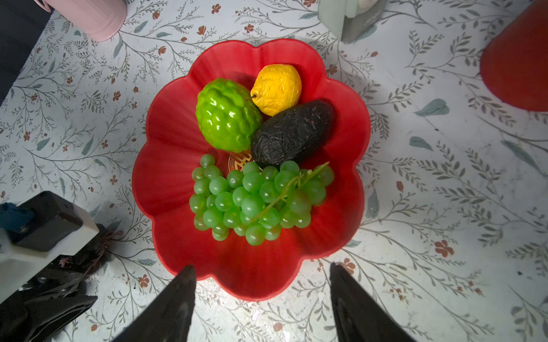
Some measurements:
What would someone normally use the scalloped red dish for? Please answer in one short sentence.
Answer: It is normally used for holding or serving food.
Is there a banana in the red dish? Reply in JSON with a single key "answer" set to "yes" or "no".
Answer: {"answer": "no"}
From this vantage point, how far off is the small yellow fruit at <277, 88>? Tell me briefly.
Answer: Looks like 0.189 m.
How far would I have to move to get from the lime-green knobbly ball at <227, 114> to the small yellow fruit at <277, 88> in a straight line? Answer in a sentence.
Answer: My estimate is 0.054 m.
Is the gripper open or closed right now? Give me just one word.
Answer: Open
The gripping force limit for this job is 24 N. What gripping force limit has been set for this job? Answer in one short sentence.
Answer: The gripping force limit is 24 N.
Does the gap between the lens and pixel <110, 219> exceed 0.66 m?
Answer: No
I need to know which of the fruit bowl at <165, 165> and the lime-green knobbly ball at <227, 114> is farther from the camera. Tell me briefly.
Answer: The fruit bowl, I'd say.
